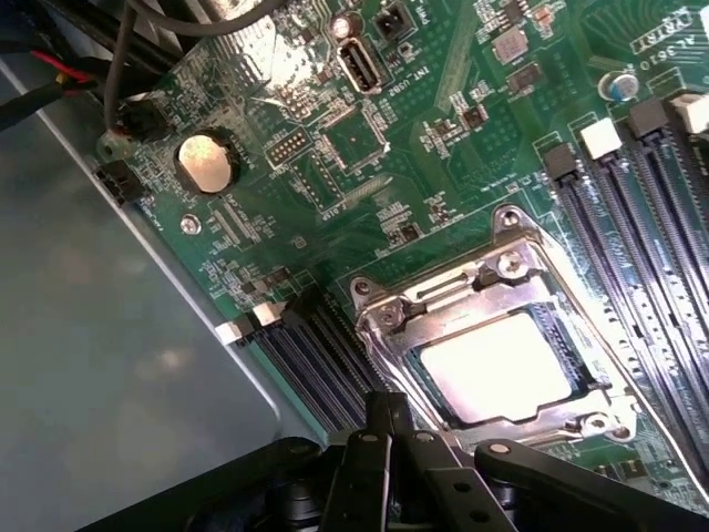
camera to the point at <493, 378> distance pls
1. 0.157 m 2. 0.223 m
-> 1. 0.157 m
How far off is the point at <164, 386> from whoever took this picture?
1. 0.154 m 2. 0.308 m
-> 1. 0.154 m
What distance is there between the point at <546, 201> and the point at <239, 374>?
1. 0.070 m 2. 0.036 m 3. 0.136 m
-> 3. 0.136 m
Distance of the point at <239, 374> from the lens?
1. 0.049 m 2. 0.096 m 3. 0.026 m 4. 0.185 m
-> 4. 0.185 m
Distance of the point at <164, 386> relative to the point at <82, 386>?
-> 0.028 m
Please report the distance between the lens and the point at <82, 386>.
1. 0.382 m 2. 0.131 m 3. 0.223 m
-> 2. 0.131 m
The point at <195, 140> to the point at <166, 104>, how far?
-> 0.017 m
